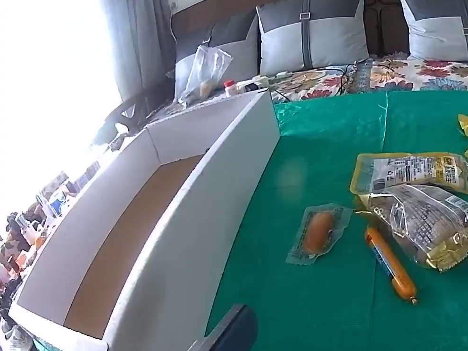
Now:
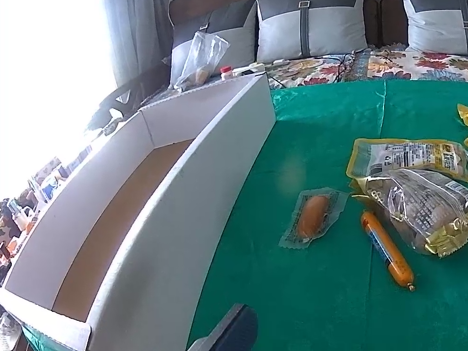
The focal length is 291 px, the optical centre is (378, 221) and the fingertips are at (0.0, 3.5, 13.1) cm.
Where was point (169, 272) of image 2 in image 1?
[181, 289]
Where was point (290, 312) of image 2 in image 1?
[297, 326]
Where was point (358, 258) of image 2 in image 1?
[362, 273]
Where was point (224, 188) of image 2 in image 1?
[232, 205]
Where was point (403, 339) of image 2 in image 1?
[405, 350]
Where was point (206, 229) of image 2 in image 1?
[215, 246]
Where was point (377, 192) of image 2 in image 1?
[380, 208]
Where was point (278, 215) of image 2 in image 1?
[284, 232]
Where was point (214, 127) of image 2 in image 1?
[221, 145]
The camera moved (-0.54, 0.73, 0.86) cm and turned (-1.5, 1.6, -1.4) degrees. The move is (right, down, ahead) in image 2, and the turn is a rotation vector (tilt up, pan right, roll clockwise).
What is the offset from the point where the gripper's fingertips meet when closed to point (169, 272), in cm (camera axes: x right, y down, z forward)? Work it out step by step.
Match in image 1: (181, 289)
Lens distortion: too large to triangulate
Estimated depth ≈ 19.3 cm
Right of the camera ≈ -17.3 cm
Down from the camera ≈ 4.2 cm
Offset = (right, down, depth) - fingertips = (-17.3, 4.2, 19.3) - (0.0, 3.5, 13.1) = (-17.3, 0.7, 6.2) cm
Between the fingers? no
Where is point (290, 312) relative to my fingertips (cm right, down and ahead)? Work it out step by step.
Match in image 1: (297, 326)
Lens distortion: too large to triangulate
Estimated depth ≈ 22.8 cm
Right of the camera ≈ -7.3 cm
Down from the camera ≈ 7.6 cm
Offset = (right, down, depth) - fingertips = (-7.3, 7.6, 22.8) - (0.0, 3.5, 13.1) = (-7.3, 4.1, 9.7) cm
Between the fingers? no
